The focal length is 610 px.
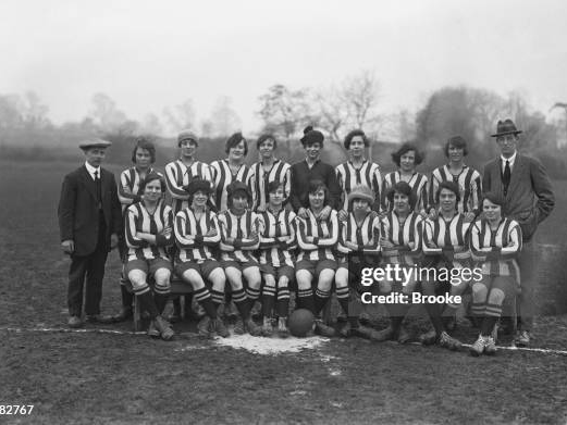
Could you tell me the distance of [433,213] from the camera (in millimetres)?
5797

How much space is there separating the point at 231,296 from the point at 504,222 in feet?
8.32

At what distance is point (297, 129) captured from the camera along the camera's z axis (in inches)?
737

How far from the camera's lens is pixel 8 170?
2354 cm

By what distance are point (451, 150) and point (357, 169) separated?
37.1 inches

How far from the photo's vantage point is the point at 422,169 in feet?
44.5

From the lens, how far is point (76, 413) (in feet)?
12.0

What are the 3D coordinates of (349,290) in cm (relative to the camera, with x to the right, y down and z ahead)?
(63, 74, 573)

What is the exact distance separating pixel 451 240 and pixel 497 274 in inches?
19.6

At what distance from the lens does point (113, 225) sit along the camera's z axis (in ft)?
19.6

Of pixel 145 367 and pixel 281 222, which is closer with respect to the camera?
pixel 145 367

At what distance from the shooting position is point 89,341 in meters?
5.22

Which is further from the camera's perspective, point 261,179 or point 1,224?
point 1,224

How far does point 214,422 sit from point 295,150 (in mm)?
13954

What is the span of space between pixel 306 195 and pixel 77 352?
2.56 m

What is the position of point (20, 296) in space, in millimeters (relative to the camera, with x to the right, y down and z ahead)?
(-3031, 965, 7021)

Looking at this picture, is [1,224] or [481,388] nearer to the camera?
[481,388]

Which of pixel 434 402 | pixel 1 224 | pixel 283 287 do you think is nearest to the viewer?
pixel 434 402

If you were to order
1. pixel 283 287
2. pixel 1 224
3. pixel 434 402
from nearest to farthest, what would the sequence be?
pixel 434 402, pixel 283 287, pixel 1 224

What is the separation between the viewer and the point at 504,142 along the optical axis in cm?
564

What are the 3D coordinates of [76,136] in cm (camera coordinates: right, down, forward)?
(-714, -263, 2106)

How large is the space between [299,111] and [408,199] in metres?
14.9

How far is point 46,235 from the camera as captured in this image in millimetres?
12618
